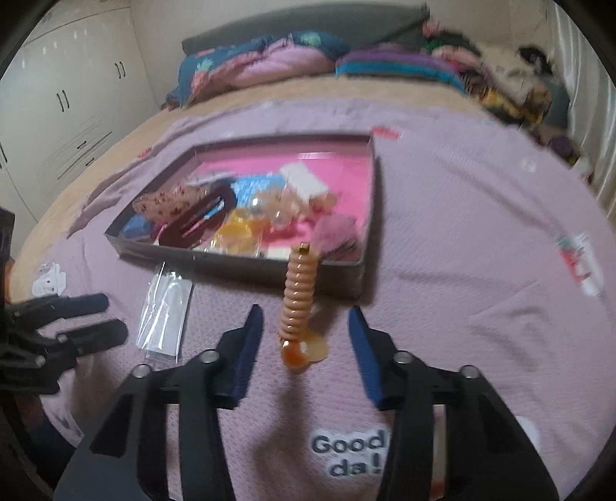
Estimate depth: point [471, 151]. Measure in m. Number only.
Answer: 0.287
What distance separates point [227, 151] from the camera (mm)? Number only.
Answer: 349
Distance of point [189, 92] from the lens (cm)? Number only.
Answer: 99.1
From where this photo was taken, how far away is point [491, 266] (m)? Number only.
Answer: 0.158
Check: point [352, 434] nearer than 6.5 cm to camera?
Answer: no
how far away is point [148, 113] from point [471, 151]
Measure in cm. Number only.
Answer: 305.2
